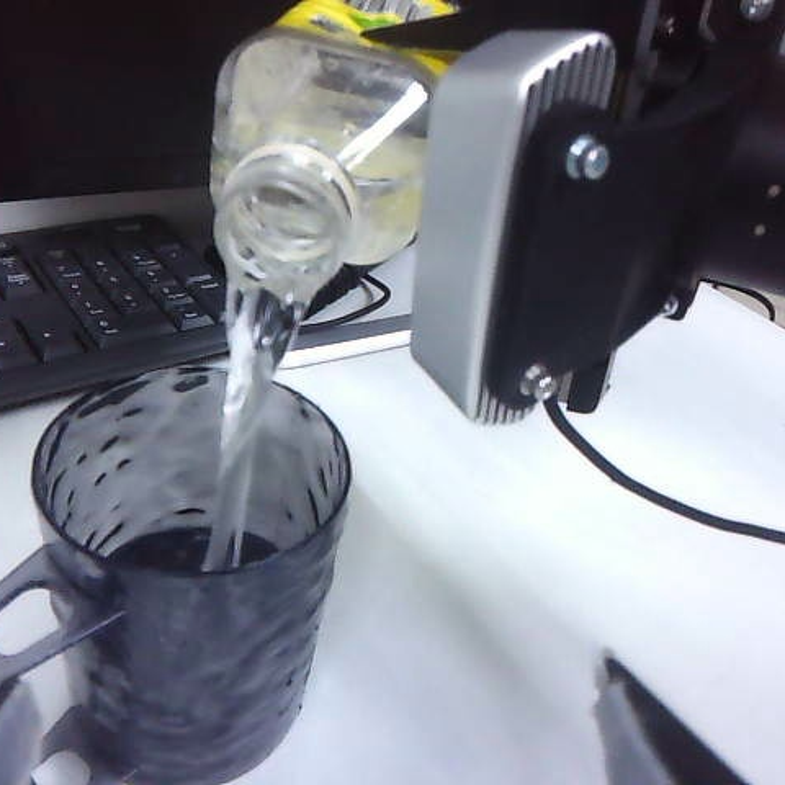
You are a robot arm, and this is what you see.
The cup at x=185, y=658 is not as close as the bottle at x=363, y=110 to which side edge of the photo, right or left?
Right

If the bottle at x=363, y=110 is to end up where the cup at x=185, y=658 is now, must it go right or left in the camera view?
Left

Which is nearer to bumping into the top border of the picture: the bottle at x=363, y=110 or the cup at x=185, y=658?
The bottle

